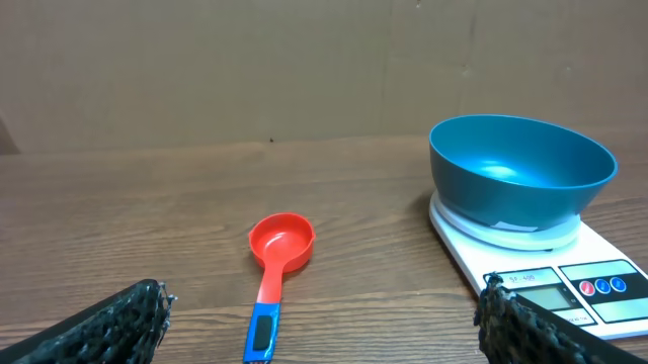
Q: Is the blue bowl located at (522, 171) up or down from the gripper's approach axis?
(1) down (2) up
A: (1)
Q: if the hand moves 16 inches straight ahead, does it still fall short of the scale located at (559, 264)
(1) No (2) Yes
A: (1)
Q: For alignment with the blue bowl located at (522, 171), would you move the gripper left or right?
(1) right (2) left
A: (1)
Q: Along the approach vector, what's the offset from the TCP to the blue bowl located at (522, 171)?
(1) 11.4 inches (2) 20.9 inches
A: (1)
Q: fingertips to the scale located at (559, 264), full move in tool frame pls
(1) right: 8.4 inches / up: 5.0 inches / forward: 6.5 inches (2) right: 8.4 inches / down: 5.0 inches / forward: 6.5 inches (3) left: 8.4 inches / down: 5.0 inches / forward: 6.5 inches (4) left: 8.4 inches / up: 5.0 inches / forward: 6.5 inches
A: (2)
